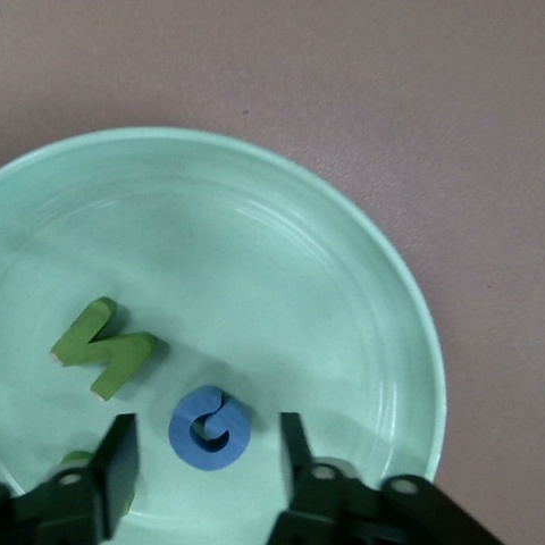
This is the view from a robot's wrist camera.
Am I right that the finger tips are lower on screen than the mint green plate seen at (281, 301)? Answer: Yes.
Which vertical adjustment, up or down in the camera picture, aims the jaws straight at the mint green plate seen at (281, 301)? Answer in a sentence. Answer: In this camera frame, the fingers aim at the mint green plate once they move up.
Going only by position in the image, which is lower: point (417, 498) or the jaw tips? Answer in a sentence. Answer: Point (417, 498) is lower in the image.
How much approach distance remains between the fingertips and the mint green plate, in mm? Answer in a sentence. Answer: Projected onto the approach axis, the distance from the fingertips to the mint green plate comes to 8mm.
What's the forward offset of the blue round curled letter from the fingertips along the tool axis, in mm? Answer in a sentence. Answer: Along the tool axis, the blue round curled letter sits beyond the tool tip by 6mm.
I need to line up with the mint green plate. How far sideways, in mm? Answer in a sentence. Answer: The off-center distance of the mint green plate from the gripper centerline is 28mm to the right.
